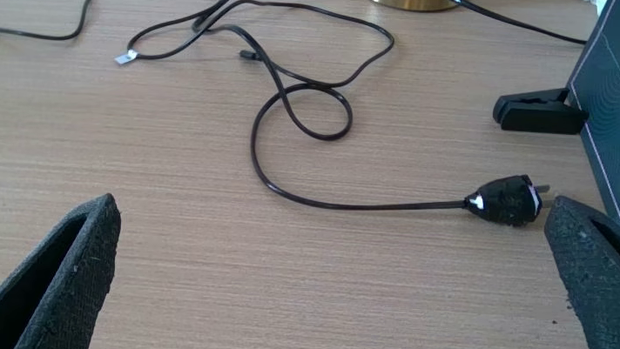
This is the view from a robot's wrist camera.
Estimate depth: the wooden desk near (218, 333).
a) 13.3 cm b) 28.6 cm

b

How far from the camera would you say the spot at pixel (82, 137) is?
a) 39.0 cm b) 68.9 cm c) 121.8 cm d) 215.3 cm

a

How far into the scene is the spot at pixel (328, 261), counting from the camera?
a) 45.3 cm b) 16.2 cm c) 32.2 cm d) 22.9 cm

c

